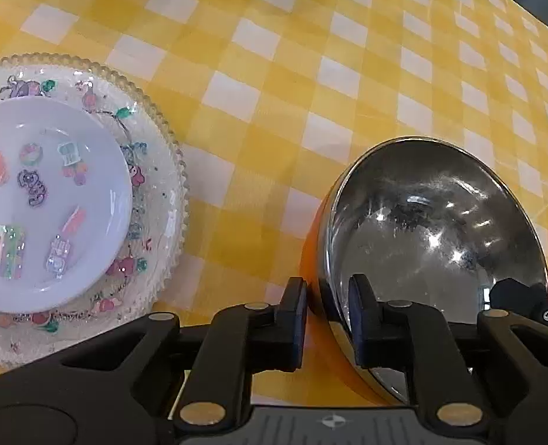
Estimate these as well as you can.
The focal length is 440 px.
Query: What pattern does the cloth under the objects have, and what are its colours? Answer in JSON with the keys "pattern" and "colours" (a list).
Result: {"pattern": "checked", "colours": ["yellow", "white"]}
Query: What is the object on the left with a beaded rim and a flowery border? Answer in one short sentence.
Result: It is a round plate with a floral pattern.
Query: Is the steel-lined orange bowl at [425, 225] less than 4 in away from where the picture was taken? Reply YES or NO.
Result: NO.
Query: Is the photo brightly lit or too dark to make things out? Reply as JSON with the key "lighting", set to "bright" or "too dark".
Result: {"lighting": "bright"}
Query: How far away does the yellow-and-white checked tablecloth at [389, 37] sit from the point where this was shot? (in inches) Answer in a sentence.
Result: In camera coordinates, the yellow-and-white checked tablecloth at [389, 37] has a depth of 12.3 in.
